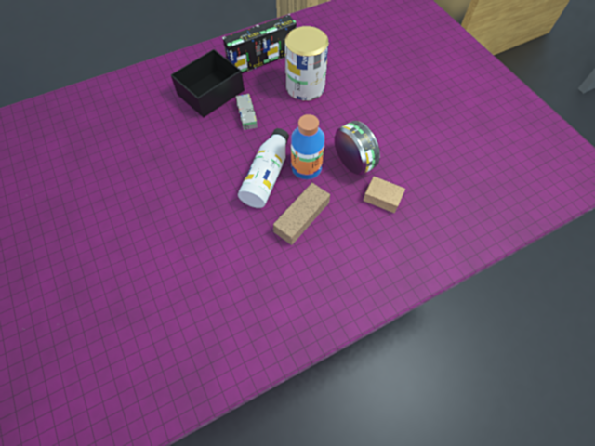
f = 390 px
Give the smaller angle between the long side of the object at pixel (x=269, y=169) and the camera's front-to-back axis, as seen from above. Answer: About 18°
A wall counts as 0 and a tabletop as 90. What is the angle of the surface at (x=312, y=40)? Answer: About 90°
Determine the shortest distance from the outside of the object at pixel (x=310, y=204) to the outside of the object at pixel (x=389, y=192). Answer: About 6 cm
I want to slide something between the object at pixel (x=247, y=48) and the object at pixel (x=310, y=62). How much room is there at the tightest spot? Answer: About 6 cm
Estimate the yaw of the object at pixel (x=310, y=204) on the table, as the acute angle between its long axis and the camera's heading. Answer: About 38°
